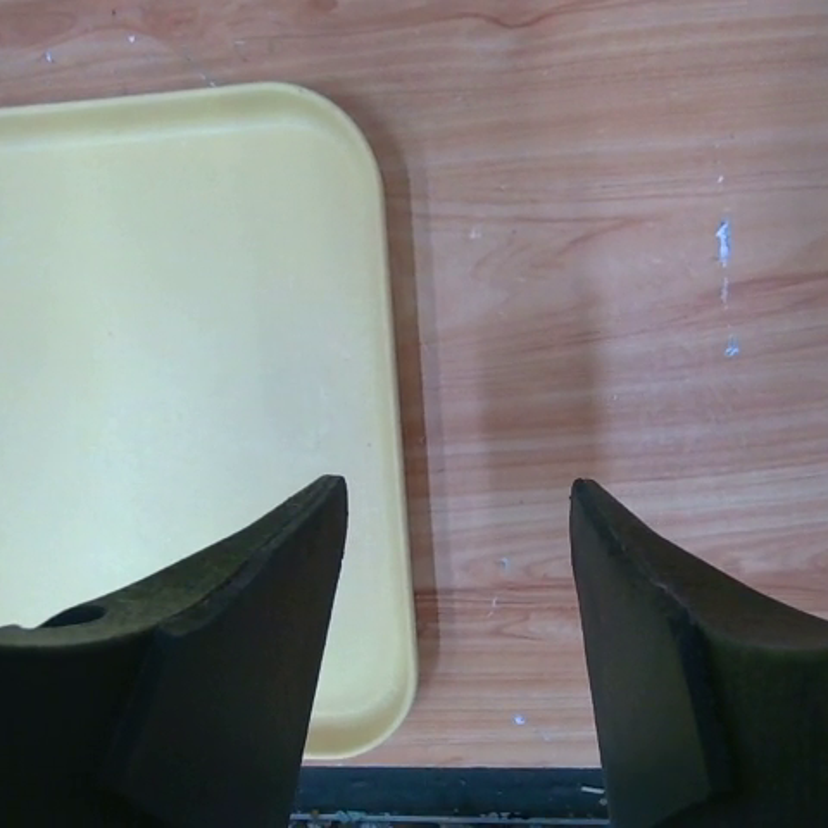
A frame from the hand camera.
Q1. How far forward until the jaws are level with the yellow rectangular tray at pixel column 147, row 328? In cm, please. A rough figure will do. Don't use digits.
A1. Eight centimetres.

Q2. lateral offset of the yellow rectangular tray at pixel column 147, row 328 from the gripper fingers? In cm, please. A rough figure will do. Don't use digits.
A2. Eleven centimetres to the left.

